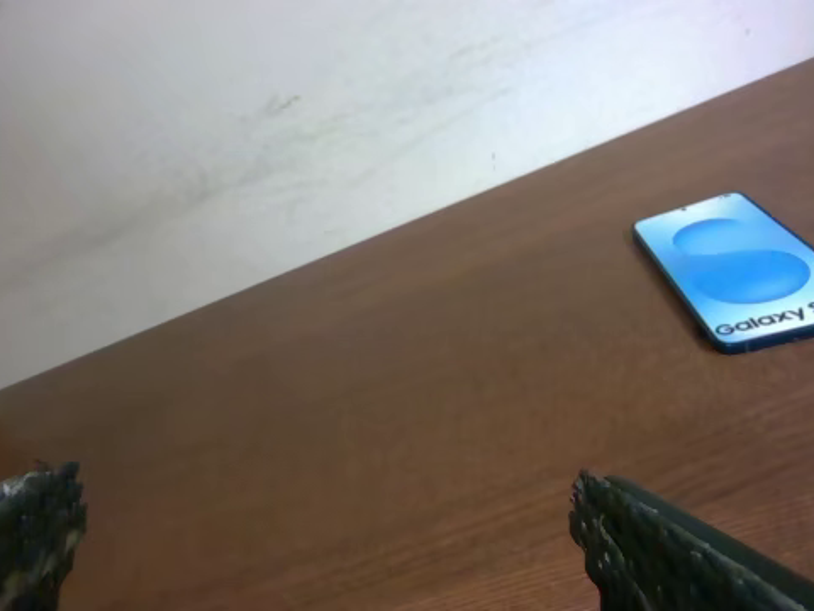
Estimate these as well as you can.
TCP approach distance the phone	21.1 cm
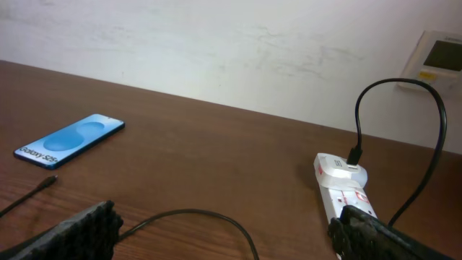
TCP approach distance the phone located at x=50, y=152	23.1 cm
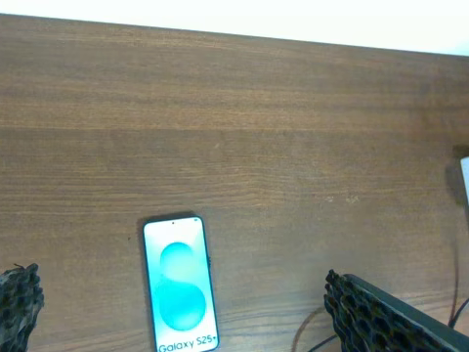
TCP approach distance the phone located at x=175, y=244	23.7 cm
